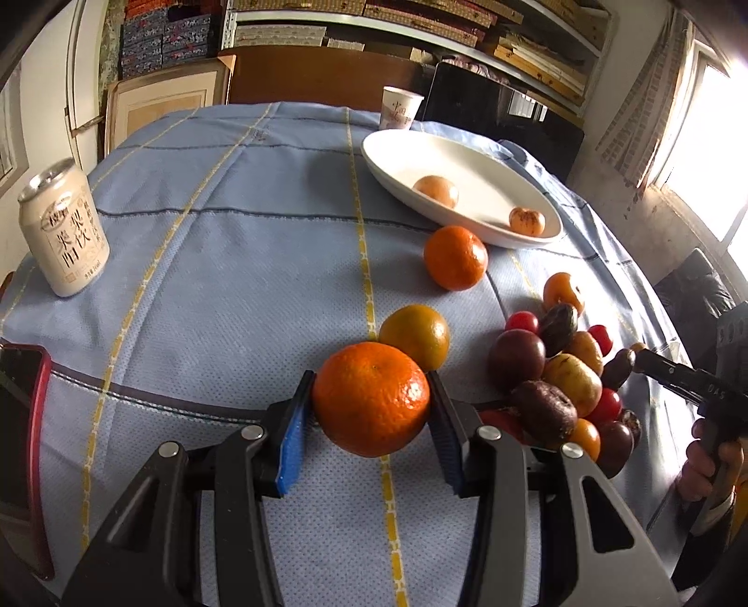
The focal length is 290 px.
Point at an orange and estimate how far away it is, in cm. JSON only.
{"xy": [370, 395], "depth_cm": 9.3}
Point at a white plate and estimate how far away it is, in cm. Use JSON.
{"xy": [398, 157], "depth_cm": 33.7}
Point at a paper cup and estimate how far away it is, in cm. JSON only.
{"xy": [401, 104], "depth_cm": 39.6}
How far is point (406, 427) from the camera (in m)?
0.092
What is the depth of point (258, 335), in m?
0.155
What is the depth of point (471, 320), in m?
0.197
